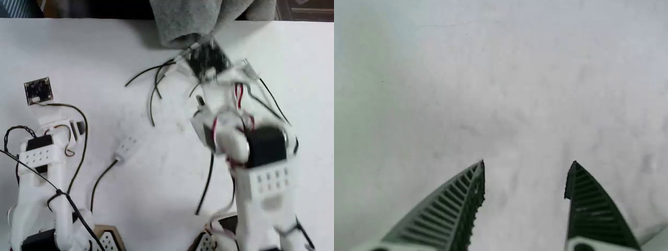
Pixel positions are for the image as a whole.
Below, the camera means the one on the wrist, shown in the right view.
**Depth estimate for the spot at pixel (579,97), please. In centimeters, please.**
16.4 centimeters.

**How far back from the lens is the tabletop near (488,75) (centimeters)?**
16.2 centimeters.

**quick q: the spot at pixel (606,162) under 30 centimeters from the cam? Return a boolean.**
True

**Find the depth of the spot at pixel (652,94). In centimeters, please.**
16.6 centimeters.

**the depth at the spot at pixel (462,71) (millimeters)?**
161 millimeters.

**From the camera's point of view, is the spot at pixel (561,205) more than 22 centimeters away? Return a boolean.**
False

